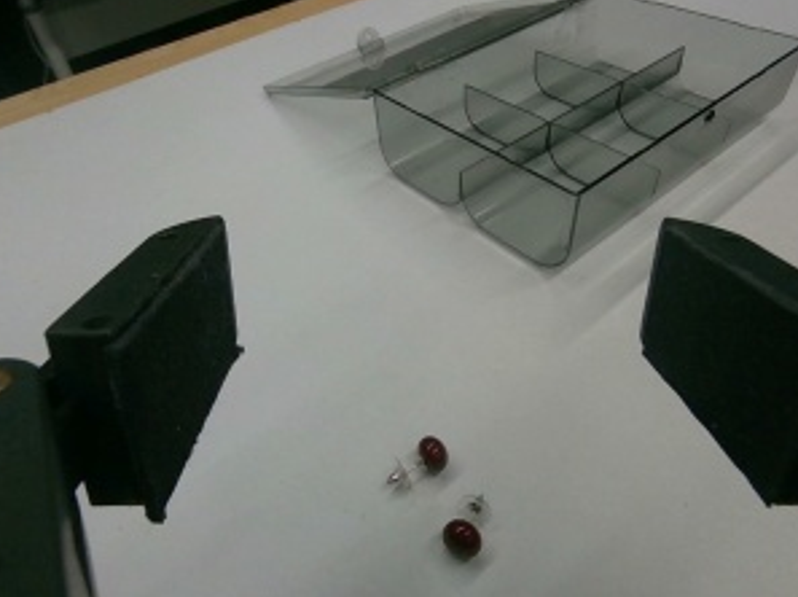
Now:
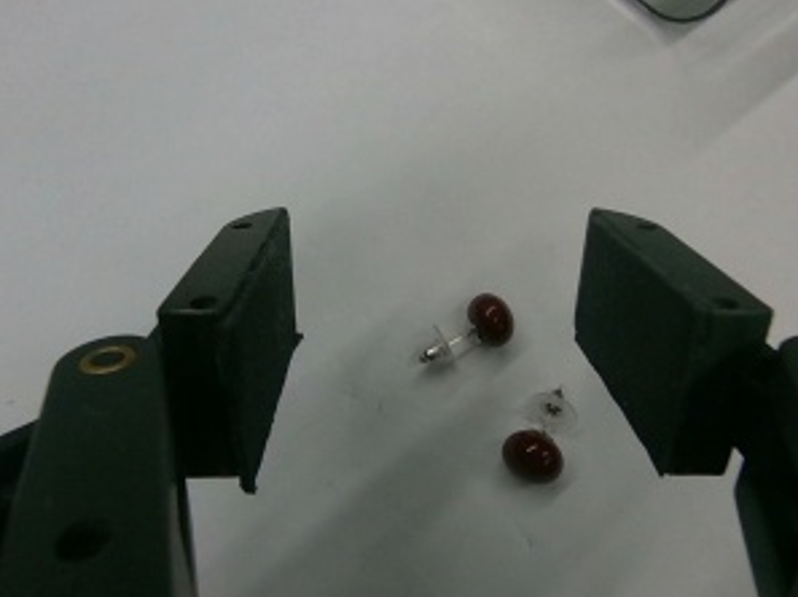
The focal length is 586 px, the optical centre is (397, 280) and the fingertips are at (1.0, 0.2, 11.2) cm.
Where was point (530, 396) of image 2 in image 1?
[461, 499]
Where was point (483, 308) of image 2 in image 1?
[426, 444]
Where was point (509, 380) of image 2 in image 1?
[448, 494]
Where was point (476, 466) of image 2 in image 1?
[426, 552]
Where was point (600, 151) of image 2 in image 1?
[506, 347]
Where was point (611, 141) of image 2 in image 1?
[513, 340]
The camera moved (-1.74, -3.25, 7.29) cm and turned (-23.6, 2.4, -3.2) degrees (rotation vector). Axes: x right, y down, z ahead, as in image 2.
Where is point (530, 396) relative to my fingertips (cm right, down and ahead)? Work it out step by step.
Match in image 1: (461, 499)
Lens distortion: small
Without the rotation = (461, 499) rotated by (23.6, -2.4, 3.2) degrees = (428, 250)
Parallax in y = 250 - 396 = -146 px
Pixels from centre = 250 - 280 = -30 px
Depth = (focal length × move down - pixels from centre × move ahead) / parallax = (586 × (-3.25) - (-30) × 7.29) / (-146) = (-1904.5 - (-218.7)) / (-146) = -1685.8 / (-146) = 11.5 cm
Right of the camera = (x - centre x) × depth / focal length = (530 - 397) × 11.5 / 586 = 2.6 cm
Down from the camera = (y - centre y) × depth / focal length = (396 - 280) × 11.5 / 586 = 2.3 cm
From the fingertips = (right, down, depth) - fingertips = (2.6, 2.3, 11.5) - (1.0, 0.2, 11.2) = (1.6, 2.1, 0.3) cm
Is that point where the fingertips would close? no
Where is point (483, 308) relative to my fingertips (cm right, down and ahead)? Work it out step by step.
Match in image 1: (426, 444)
Lens distortion: small
Without the rotation = (426, 444) rotated by (23.6, -2.4, 3.2) degrees = (398, 199)
Parallax in y = 199 - 308 = -109 px
Pixels from centre = 199 - 280 = -81 px
Depth = (focal length × move down - pixels from centre × move ahead) / parallax = (586 × (-3.25) - (-81) × 7.29) / (-109) = (-1904.5 - (-590.49)) / (-109) = -1314.01 / (-109) = 12.1 cm
Right of the camera = (x - centre x) × depth / focal length = (483 - 397) × 12.1 / 586 = 1.8 cm
Down from the camera = (y - centre y) × depth / focal length = (308 - 280) × 12.1 / 586 = 0.6 cm
From the fingertips = (right, down, depth) - fingertips = (1.8, 0.6, 12.1) - (1.0, 0.2, 11.2) = (0.8, 0.4, 0.9) cm
Is that point where the fingertips would close? maybe
